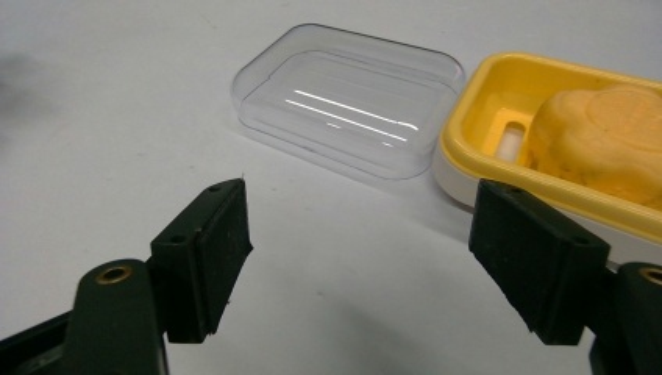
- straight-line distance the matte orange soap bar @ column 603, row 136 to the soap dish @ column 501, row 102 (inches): 3
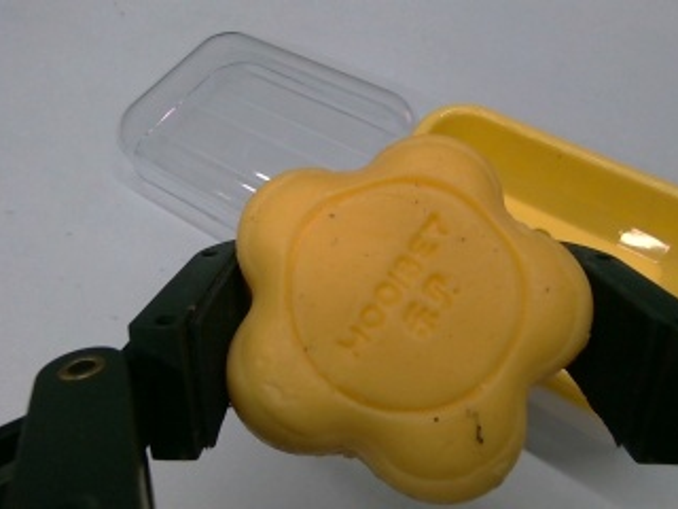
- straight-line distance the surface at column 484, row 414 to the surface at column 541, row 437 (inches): 5
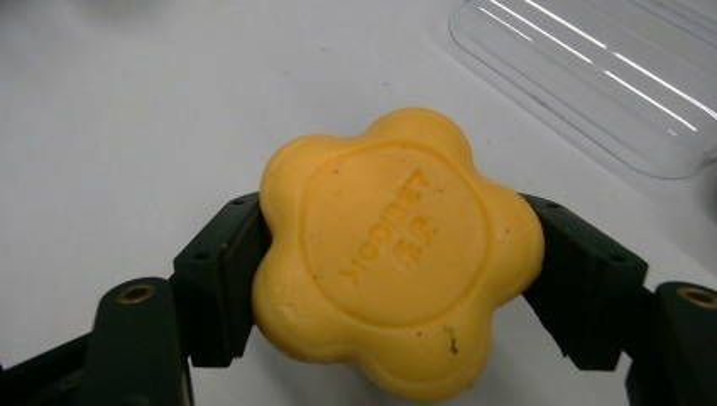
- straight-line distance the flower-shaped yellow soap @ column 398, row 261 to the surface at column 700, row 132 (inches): 7
